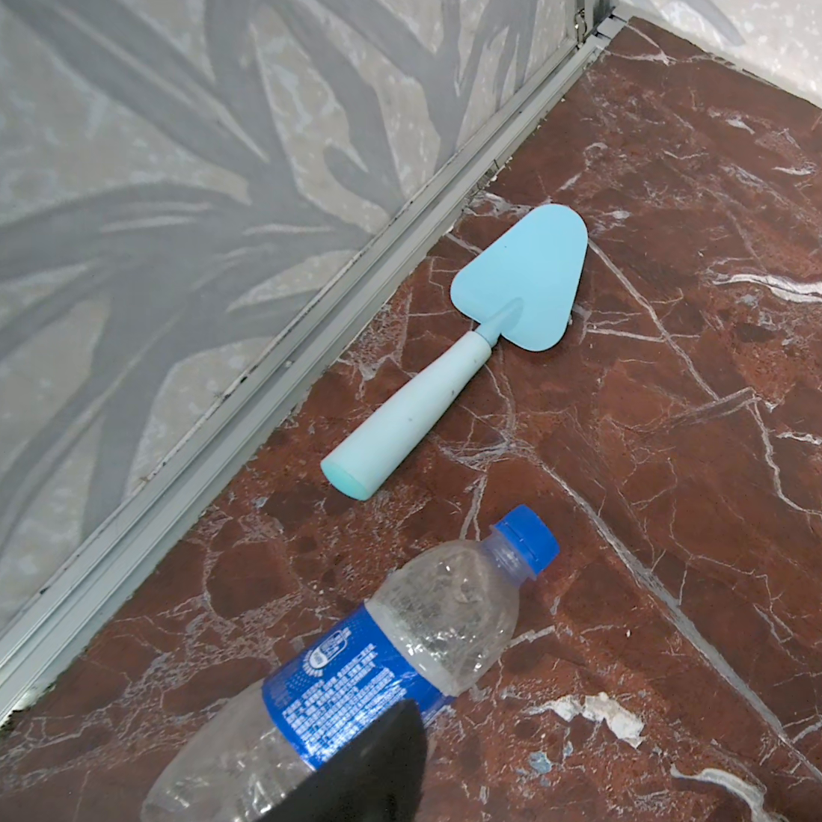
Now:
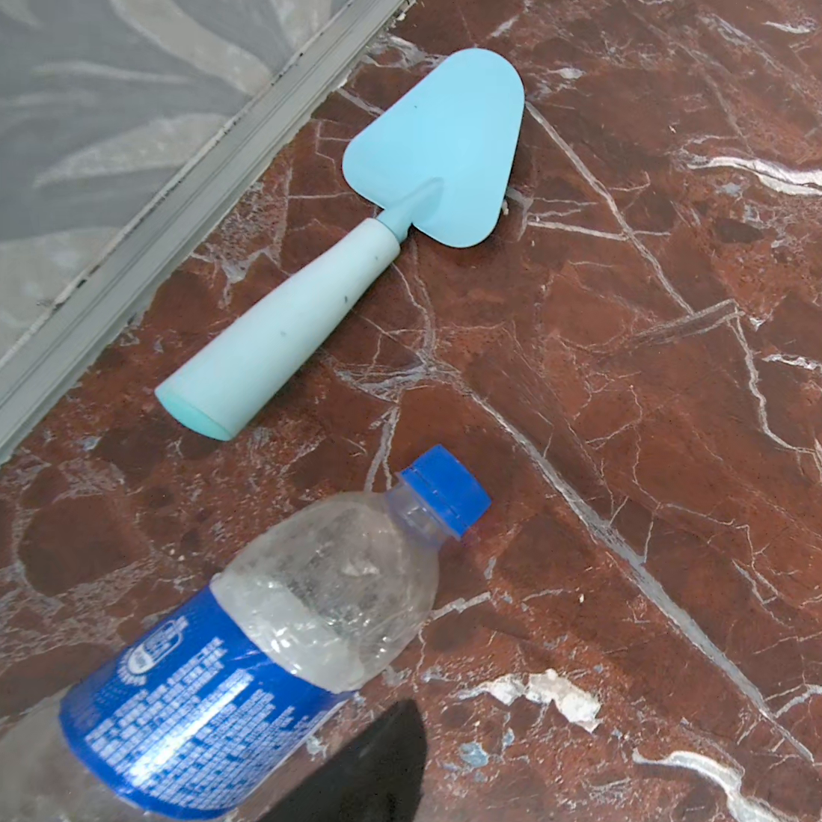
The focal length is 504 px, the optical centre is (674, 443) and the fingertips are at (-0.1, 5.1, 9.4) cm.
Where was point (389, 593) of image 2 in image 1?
[489, 616]
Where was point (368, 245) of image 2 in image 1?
[469, 351]
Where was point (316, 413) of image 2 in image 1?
[424, 480]
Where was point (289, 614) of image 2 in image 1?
[420, 628]
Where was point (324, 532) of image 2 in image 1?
[443, 568]
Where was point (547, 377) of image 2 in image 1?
[601, 451]
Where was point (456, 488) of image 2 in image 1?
[536, 537]
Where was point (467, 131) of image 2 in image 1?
[544, 263]
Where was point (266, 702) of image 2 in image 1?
[401, 696]
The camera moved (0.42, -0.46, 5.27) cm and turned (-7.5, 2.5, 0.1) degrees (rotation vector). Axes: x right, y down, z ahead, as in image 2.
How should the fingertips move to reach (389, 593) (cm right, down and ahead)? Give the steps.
In image 1: (489, 616)
Lens distortion: small
With the camera's turn undone = (489, 616) rotated by (7.5, -2.5, -0.1) degrees = (471, 548)
Shift in x = 471 - 389 = 82 px
Pixels from centre = 471 - 674 = -203 px
Depth = (focal length · move right - pixels from centre · move ahead) / shift = (504 · 0.42 - (-203) · 5.27) / 82 = (211.68 - (-1069.81)) / 82 = 1281.49 / 82 = 15.6 cm
Right of the camera ≈ -8.8 cm
Down from the camera ≈ 4.3 cm
Offset = (right, down, depth) - fingertips = (-8.8, 4.3, 15.6) - (-0.1, 5.1, 9.4) = (-8.7, -0.8, 6.2) cm
Between the fingers? no
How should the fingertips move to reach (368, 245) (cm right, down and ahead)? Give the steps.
In image 1: (469, 351)
Lens distortion: small
With the camera's turn undone = (469, 351) rotated by (7.5, -2.5, -0.1) degrees = (435, 279)
Shift in x = 435 - 368 = 67 px
Pixels from centre = 435 - 674 = -239 px
Depth = (focal length · move right - pixels from centre · move ahead) / shift = (504 · 0.42 - (-239) · 5.27) / 67 = (211.68 - (-1259.53)) / 67 = 1471.21 / 67 = 22.0 cm
Right of the camera ≈ -13.4 cm
Down from the camera ≈ -8.1 cm
Offset = (right, down, depth) - fingertips = (-13.4, -8.1, 22.0) - (-0.1, 5.1, 9.4) = (-13.3, -13.2, 12.6) cm
Between the fingers? no
